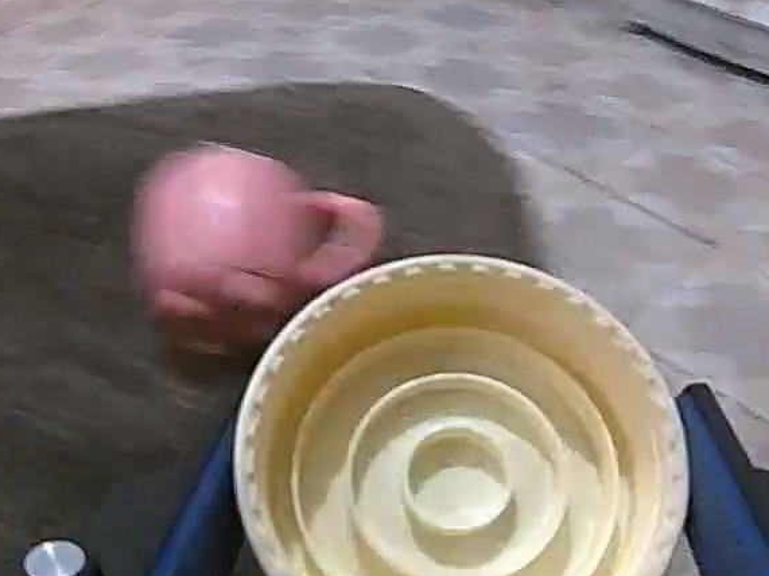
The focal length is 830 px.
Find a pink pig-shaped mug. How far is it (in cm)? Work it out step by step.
Pixel: (236, 242)
Edges: (196, 350), (283, 164)
Size in the image = sqrt((283 - 196)^2 + (350 - 164)^2) = 205 px
Real size ≈ 9.1 cm
Depth = focal length * real size / size in the image = 830 * 9.1 / 205 = 36.8 cm
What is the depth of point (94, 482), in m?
0.283
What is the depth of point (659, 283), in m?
1.267
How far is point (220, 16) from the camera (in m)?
2.155
